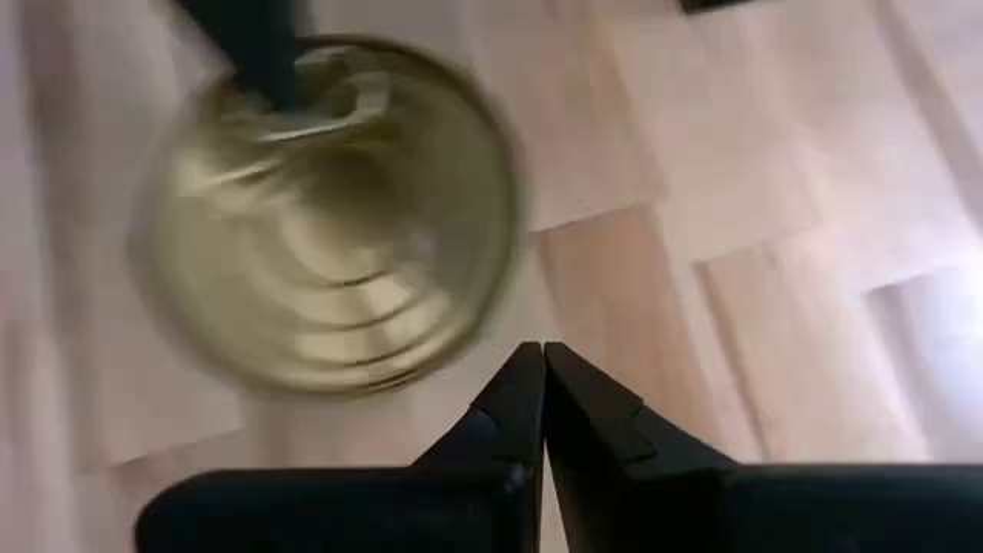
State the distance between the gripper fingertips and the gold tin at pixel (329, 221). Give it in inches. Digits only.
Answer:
3.0
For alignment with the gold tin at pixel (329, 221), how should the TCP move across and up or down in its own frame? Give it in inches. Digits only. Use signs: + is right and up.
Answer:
[-2.3, 0.8]
